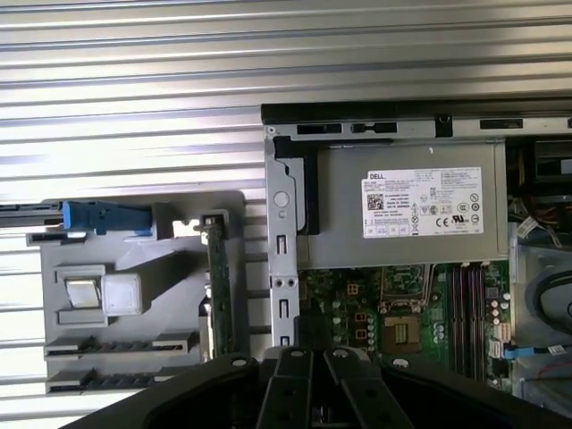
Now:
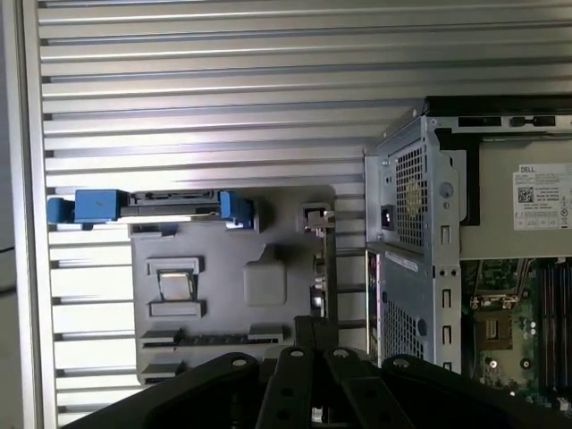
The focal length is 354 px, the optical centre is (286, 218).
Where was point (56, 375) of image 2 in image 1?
out of view
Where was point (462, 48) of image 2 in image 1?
[370, 51]
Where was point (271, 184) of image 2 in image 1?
[179, 190]
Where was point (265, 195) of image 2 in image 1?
[172, 201]
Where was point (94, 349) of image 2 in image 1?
[5, 358]
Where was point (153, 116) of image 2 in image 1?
[61, 124]
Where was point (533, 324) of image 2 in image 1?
[441, 328]
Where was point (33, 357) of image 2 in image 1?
out of view
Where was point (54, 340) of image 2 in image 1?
out of view
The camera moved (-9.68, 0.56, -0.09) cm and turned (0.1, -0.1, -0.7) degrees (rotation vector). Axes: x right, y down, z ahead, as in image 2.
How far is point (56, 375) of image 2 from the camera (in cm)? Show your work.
Match in image 1: out of view, so can't triangulate
Depth: about 38.1 cm
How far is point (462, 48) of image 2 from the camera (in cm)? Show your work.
Match in image 1: (370, 51)
Lens distortion: small
With the camera's turn undone = (370, 51) rotated by (-0.1, 0.1, 0.7) degrees = (373, 53)
Disparity in x = 373 - 462 = -89 px
Pixels from centre = 373 - 286 = 87 px
Depth = (focal length * move right - pixels from centre * move ahead) / disparity = (354 * (-9.68) - 87 * (-0.09)) / (-89) = (-3426.72 - (-7.83)) / (-89) = -3418.89 / (-89) = 38.4 cm
